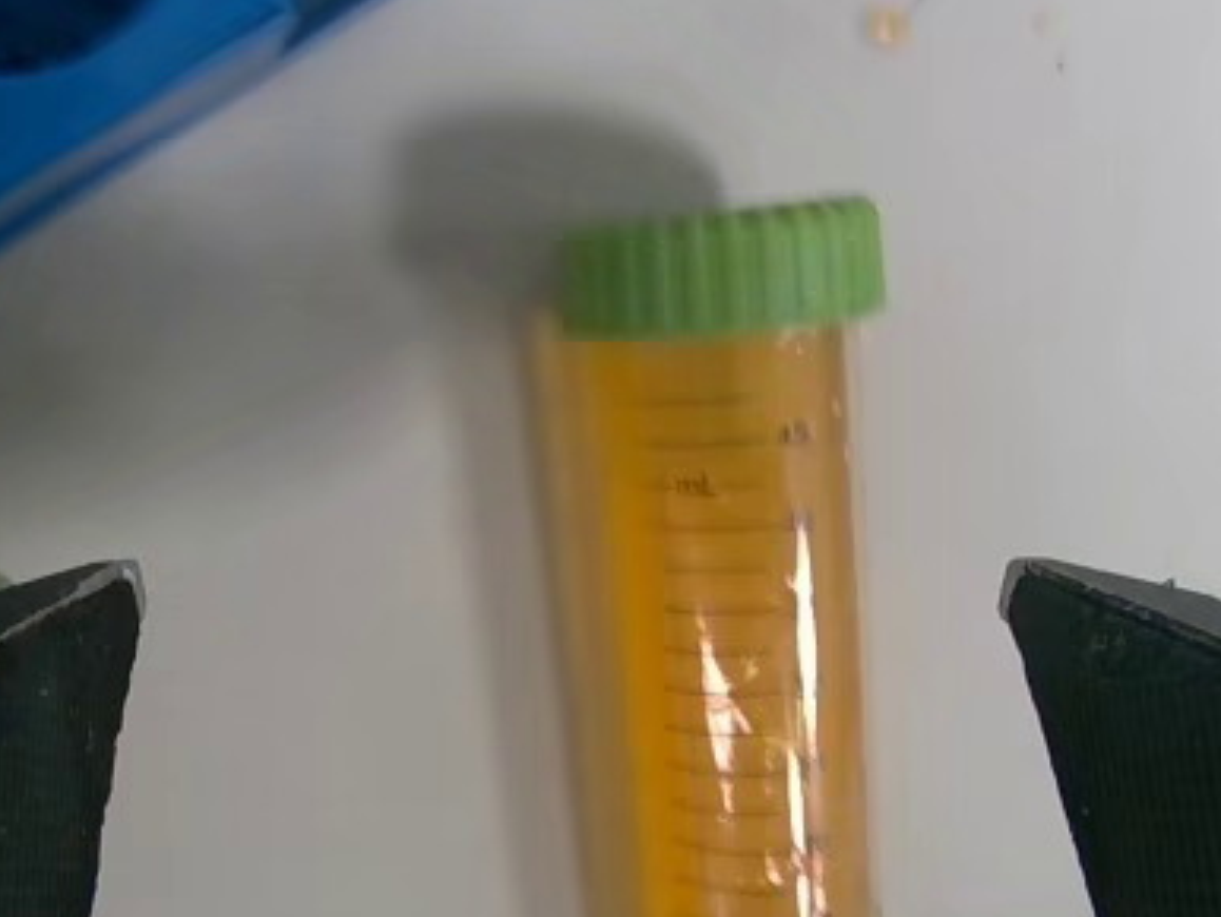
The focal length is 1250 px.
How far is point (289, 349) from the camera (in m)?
0.137
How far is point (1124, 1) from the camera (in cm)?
15.3
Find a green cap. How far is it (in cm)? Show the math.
Location: (801, 264)
Edge pixels: (564, 289), (879, 257)
Apparent size = sqrt((879 - 564)^2 + (289 - 257)^2) = 317 px
True size: about 3.3 cm
Depth = focal length * true size / apparent size = 1250 * 3.3 / 317 = 13.0 cm
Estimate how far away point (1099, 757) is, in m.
0.087
